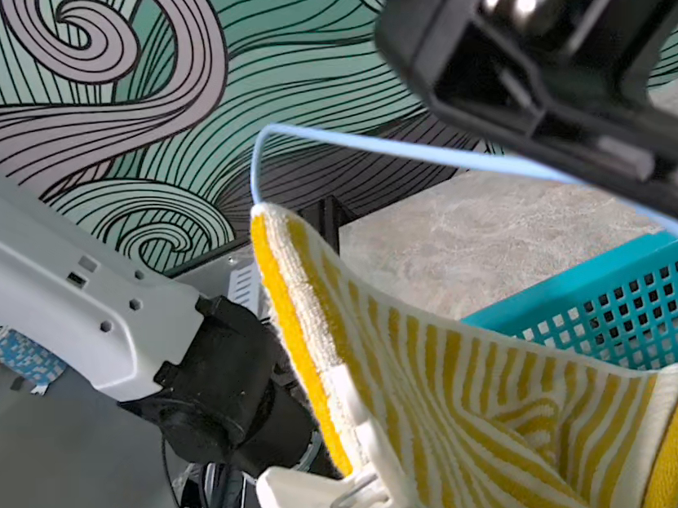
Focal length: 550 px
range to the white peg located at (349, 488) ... 5.6 inches
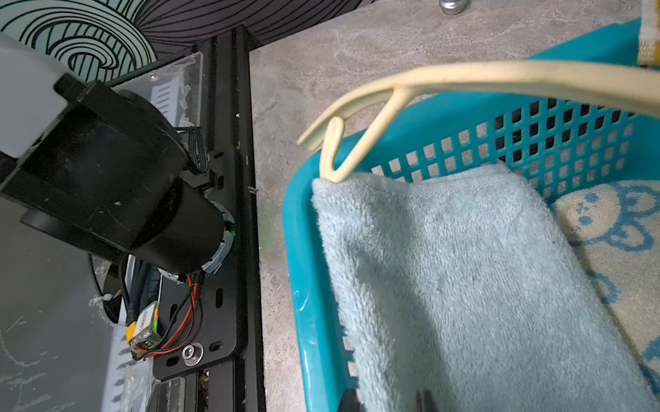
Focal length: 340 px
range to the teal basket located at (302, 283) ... 6.2 inches
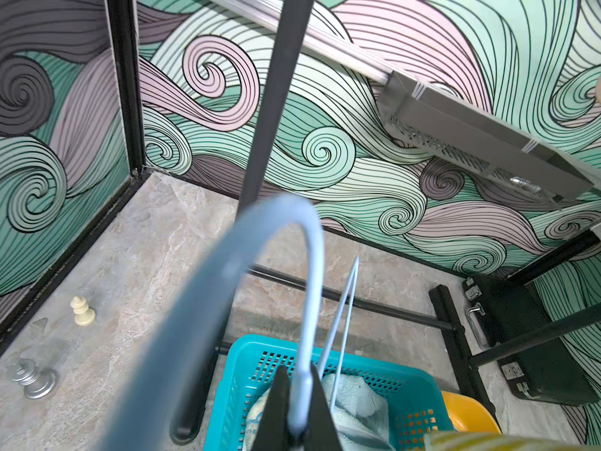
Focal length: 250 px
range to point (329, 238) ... 27.7 inches
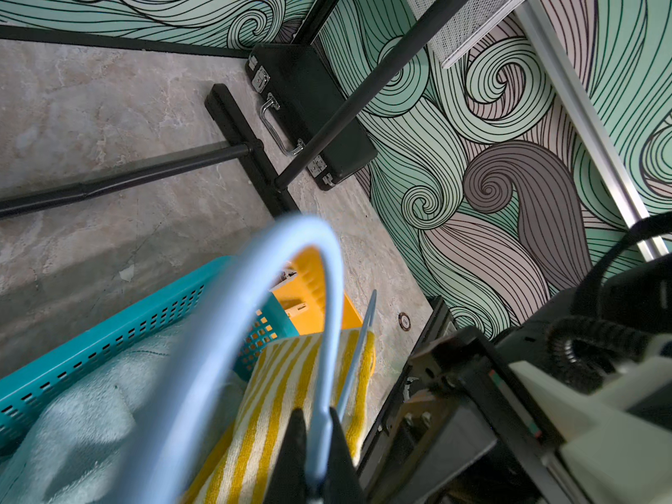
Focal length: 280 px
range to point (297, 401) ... 9.6 inches
